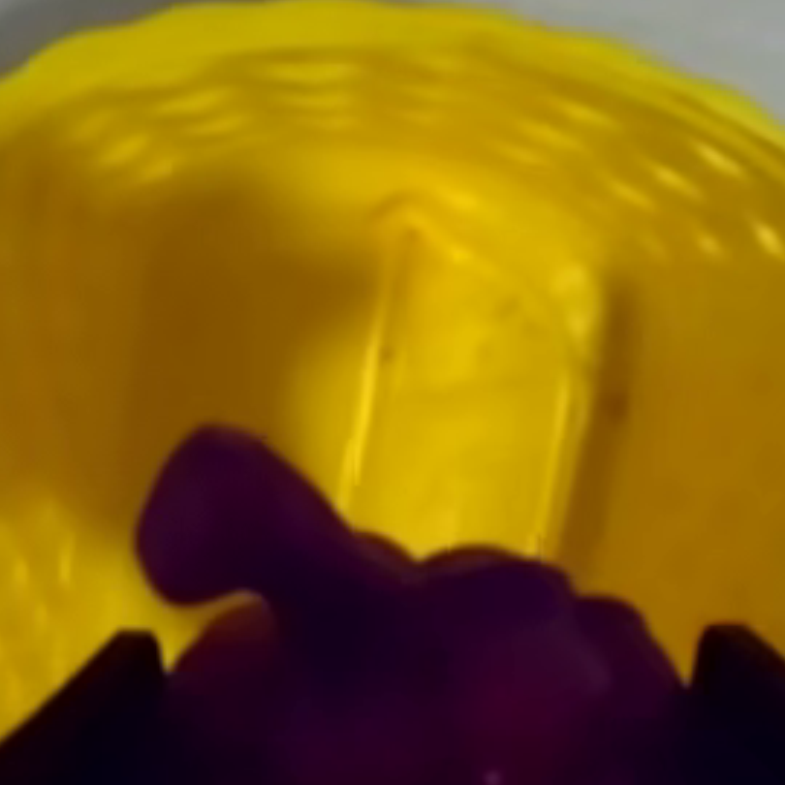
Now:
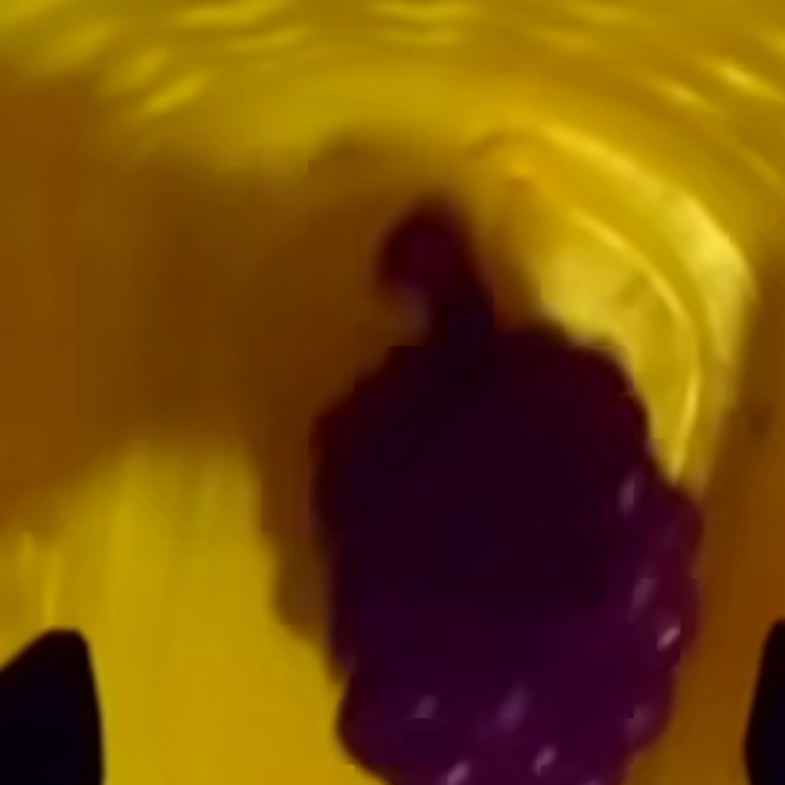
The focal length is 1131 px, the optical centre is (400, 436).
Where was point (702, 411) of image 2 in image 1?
[572, 403]
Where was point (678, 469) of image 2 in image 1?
[555, 454]
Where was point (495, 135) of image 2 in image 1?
[396, 195]
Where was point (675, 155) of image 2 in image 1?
[533, 202]
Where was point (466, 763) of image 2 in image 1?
moved
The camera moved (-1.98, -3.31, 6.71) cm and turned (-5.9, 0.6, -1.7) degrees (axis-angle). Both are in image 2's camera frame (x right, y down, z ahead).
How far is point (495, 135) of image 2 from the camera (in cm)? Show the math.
Match in image 1: (396, 195)
Lens distortion: too large to triangulate
Depth ≈ 20.8 cm
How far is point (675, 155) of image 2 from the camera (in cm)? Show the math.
Match in image 1: (533, 202)
Lens distortion: too large to triangulate
Depth ≈ 20.7 cm
